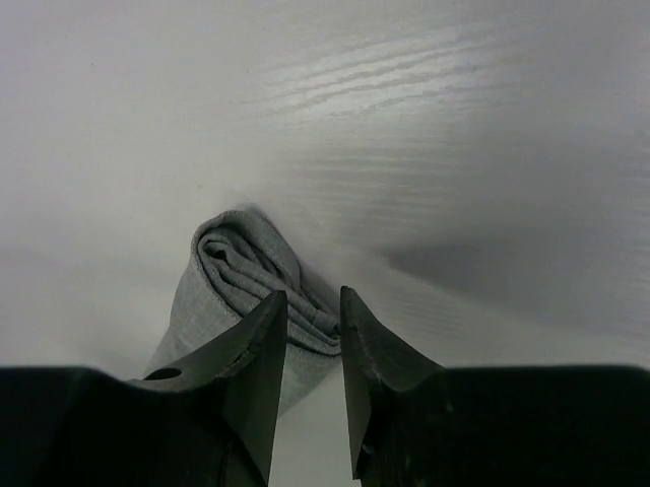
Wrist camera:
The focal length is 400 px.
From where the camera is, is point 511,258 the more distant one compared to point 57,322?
no
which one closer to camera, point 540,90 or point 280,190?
point 540,90
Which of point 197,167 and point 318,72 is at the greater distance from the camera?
point 197,167
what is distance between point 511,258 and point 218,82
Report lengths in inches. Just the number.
5.3
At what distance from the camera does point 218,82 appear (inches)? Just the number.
6.6
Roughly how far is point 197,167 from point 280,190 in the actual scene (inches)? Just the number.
1.9
